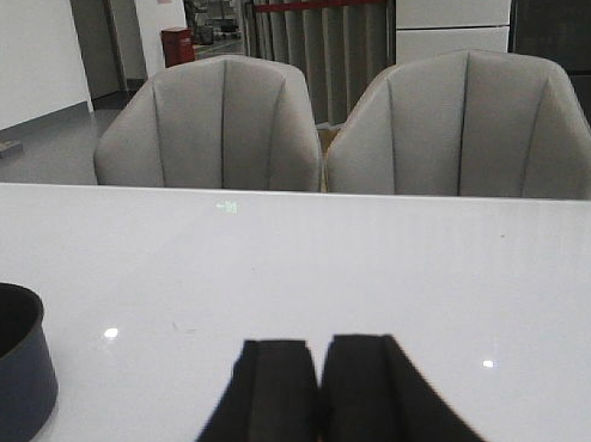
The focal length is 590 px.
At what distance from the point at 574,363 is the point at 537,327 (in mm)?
58

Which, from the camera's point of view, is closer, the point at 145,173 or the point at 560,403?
the point at 560,403

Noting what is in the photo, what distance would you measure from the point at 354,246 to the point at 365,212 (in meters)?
0.117

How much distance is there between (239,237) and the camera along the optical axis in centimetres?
80.3

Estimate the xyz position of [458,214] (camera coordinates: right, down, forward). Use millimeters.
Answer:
(227, -9, 817)

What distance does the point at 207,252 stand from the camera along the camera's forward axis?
0.766m

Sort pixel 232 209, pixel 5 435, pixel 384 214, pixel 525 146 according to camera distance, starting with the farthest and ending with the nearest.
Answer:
pixel 525 146 → pixel 232 209 → pixel 384 214 → pixel 5 435

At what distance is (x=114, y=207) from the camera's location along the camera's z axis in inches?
37.21

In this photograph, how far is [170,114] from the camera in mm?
1264

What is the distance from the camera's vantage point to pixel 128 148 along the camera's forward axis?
4.050 ft

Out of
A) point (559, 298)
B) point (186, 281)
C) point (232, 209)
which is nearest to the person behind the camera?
point (559, 298)

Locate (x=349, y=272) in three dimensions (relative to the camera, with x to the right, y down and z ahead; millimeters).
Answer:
(64, 61, 686)

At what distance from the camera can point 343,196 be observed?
914 millimetres

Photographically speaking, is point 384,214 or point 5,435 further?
point 384,214

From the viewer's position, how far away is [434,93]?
1135 millimetres

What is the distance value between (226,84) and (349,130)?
31.3 cm

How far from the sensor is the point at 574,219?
0.769m

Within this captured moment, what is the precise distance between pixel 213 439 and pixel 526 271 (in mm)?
636

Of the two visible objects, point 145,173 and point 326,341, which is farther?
point 145,173

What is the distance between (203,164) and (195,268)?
592 millimetres

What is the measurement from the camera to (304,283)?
2.199ft

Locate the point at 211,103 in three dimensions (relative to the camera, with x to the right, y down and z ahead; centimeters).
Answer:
(-18.1, -25.3, 127.0)

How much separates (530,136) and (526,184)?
0.085 metres
